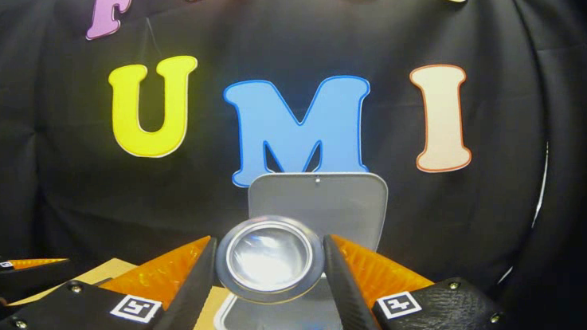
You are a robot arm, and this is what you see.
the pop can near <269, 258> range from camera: 13.4 cm.
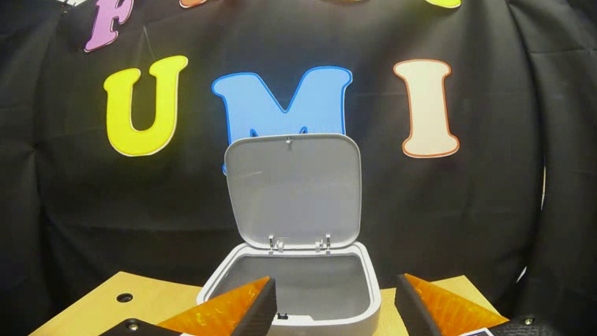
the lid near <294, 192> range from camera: 35.8 cm.
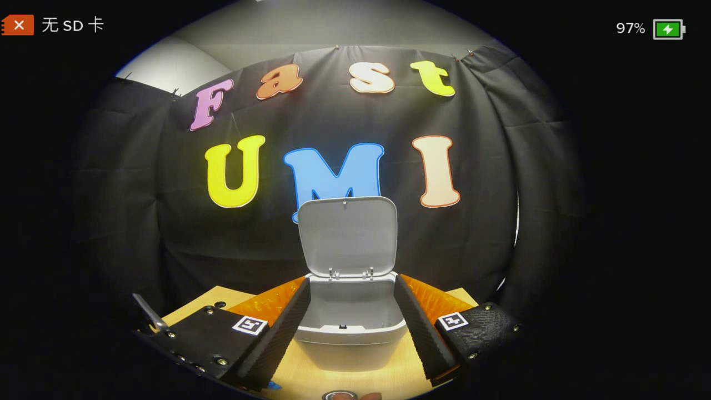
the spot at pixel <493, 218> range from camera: 56.5 cm.
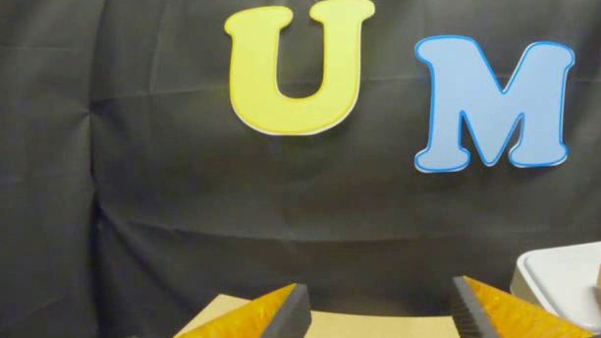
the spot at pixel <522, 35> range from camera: 51.1 cm.
